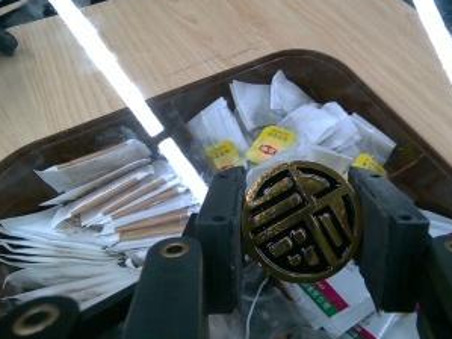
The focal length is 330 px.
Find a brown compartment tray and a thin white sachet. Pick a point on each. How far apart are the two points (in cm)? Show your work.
Brown compartment tray: pixel (9, 194), depth ≈ 19.1 cm
Thin white sachet: pixel (70, 174), depth ≈ 20.6 cm
Gap in the image plane ≈ 2.9 cm
Depth gap = 20.6 - 19.1 = 1.5 cm
Straight-line distance = √(gap in the image plane² + depth gap²) = √(2.9² + 1.5²) = 3.3 cm
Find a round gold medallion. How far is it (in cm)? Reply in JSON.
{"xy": [301, 209], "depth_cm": 8.9}
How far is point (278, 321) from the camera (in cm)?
15.8
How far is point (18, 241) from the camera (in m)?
0.179
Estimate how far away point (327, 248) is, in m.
0.085
